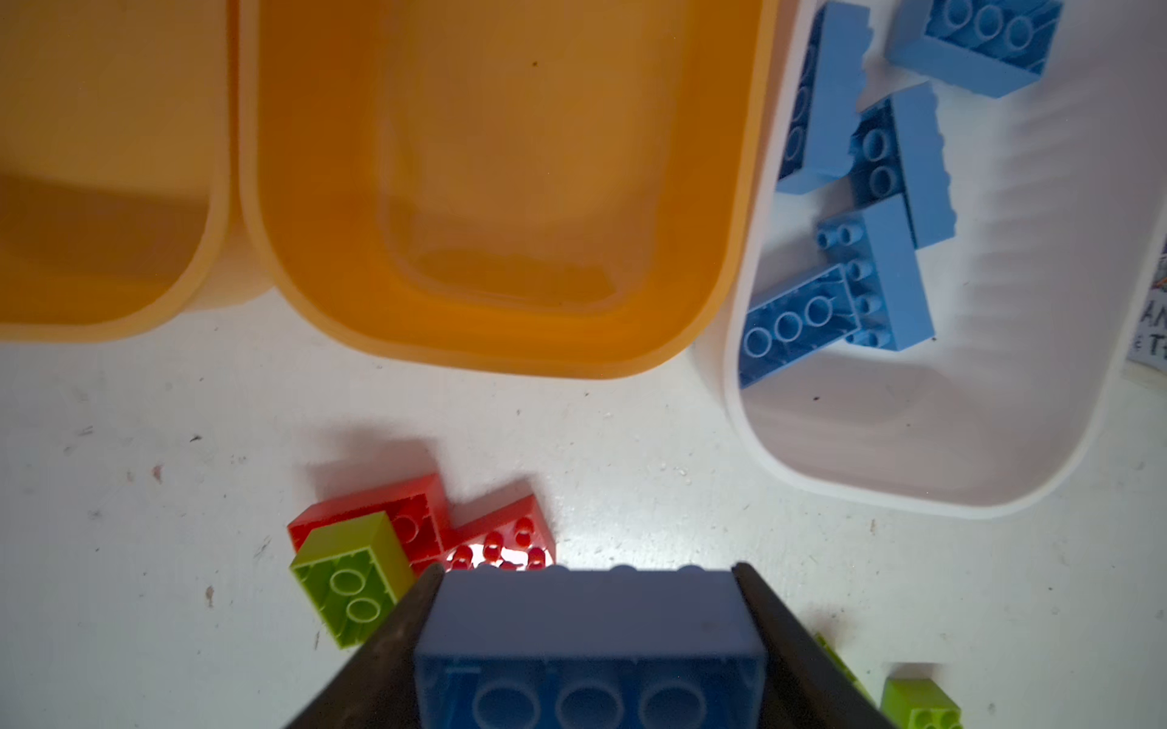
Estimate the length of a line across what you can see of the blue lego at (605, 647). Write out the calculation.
Physical size: about 5.7 cm
Edges: (416, 647), (764, 647)
Apparent size = 764 - 416 = 348 px
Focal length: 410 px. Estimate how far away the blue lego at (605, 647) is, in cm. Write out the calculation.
Depth = focal length * physical size / apparent size = 410 * 5.7 / 348 = 6.7 cm
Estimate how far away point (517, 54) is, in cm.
18.5
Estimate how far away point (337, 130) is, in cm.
16.3
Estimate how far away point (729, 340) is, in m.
0.145
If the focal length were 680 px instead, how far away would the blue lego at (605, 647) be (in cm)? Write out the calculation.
Depth = focal length * physical size / apparent size = 680 * 5.7 / 348 = 11.1 cm
